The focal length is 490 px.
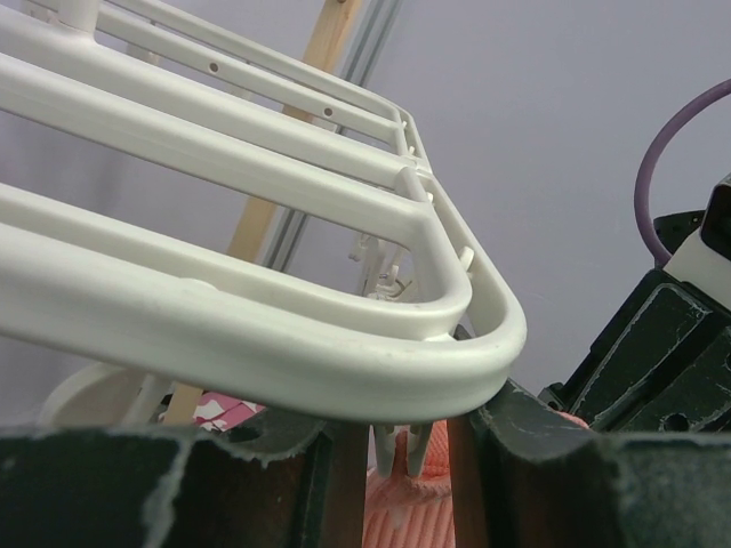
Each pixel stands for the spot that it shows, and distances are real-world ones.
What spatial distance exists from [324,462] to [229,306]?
26 mm

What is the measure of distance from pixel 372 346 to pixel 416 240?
0.09 meters

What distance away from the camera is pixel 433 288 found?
0.401 ft

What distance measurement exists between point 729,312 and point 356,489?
171mm

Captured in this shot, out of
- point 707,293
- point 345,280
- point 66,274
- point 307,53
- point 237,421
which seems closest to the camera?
point 66,274

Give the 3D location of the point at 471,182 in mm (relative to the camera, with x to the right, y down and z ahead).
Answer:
(142, -123, 652)

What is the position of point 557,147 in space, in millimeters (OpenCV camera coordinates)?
(239, -157, 593)

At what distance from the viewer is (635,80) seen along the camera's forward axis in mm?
545

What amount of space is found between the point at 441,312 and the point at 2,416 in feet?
2.21

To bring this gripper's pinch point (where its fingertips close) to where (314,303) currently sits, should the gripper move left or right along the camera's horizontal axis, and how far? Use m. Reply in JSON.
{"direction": "left", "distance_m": 0.022}

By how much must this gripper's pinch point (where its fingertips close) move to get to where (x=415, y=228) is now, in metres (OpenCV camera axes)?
(0.003, -0.033, 0.009)

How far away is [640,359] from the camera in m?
0.19

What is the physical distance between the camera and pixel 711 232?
186 millimetres

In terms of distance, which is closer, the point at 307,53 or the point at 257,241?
the point at 307,53

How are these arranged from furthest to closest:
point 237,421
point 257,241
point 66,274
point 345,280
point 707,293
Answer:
1. point 345,280
2. point 237,421
3. point 257,241
4. point 707,293
5. point 66,274

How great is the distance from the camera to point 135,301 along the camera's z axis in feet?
0.23

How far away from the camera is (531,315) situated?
24.08 inches

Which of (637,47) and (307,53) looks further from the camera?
(637,47)

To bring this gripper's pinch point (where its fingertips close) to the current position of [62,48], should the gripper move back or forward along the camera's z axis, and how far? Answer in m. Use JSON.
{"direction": "forward", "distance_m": 0.063}

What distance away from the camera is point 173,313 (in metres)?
0.07

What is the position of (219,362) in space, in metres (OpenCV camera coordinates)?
(-0.021, 0.013, 0.074)

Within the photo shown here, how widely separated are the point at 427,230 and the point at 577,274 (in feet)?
1.61

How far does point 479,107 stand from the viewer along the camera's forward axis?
64.7cm

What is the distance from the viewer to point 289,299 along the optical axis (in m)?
0.09

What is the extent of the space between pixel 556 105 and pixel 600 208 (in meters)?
0.14

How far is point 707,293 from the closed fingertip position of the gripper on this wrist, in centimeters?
13.4
